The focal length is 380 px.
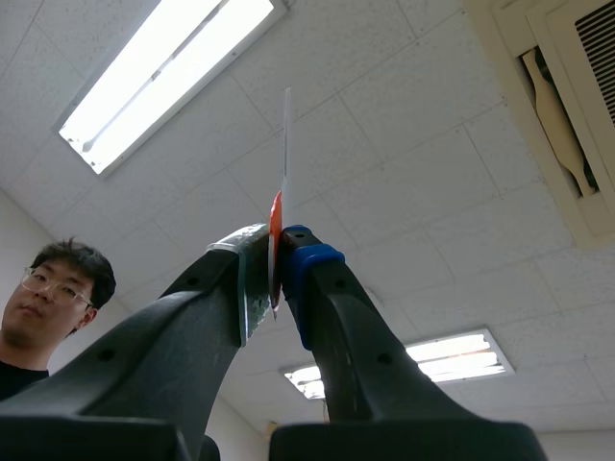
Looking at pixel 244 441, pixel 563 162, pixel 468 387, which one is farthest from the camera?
pixel 244 441

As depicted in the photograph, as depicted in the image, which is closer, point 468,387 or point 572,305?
point 572,305

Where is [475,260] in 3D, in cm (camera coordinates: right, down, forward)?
(58.1, 11.6, 134.6)

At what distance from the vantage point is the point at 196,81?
1284mm

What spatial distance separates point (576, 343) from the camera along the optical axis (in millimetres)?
1413

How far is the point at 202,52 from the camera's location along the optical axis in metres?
1.23

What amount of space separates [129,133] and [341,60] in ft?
3.07

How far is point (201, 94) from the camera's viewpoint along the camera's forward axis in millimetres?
1311

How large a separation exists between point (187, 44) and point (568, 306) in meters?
1.61

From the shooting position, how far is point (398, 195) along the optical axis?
4.247 ft

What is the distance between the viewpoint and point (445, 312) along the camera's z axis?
59.92 inches

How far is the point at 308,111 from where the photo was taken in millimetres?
1226

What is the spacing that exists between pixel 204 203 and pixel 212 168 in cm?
18.5

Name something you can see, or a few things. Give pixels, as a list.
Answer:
- thin white orange-ended strip [285, 143]

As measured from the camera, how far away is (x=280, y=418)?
2.45 m

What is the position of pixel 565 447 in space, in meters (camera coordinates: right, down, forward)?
(1.145, 0.995, 1.684)

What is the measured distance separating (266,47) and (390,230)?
29.46 inches

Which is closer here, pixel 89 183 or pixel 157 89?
pixel 157 89
